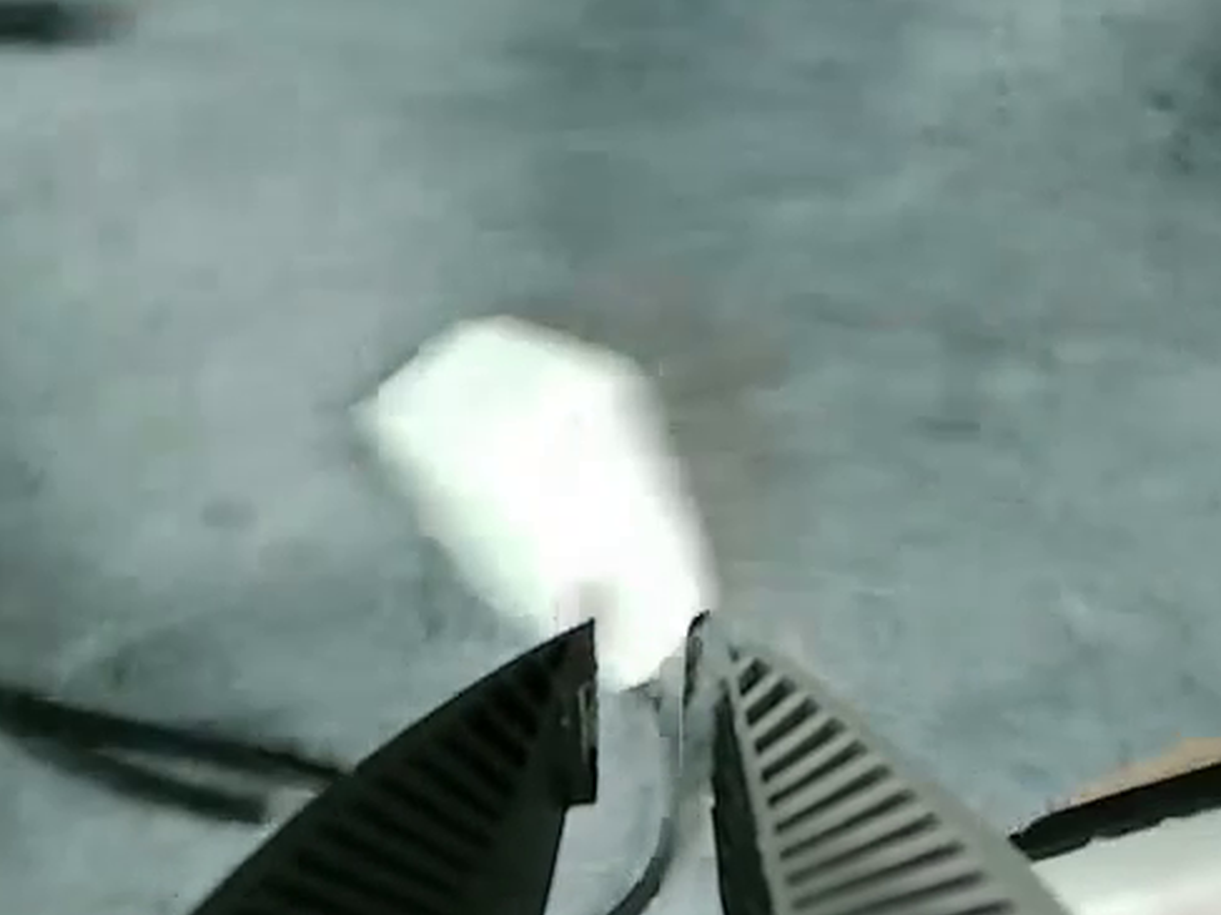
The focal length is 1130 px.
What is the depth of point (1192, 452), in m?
0.179
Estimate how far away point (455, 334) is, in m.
0.157
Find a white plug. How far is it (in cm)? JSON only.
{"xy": [517, 432], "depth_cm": 15.8}
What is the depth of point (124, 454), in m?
0.162
